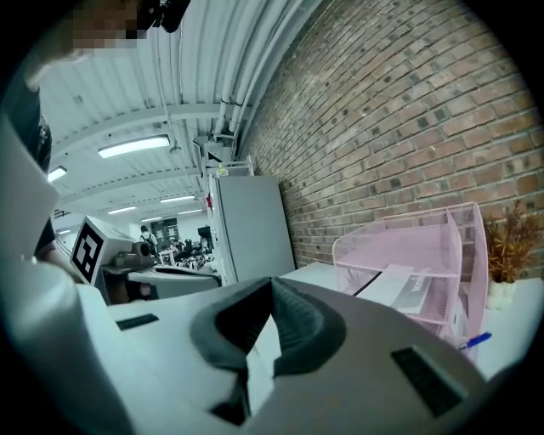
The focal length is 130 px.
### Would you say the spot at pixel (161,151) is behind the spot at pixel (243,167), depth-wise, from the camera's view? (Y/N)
Y

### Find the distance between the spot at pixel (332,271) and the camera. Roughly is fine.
0.7 m

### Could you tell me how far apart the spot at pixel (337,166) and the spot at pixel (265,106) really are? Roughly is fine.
1.1 m

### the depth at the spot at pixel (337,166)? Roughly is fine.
0.6 m

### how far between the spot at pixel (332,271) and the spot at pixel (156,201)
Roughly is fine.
4.5 m

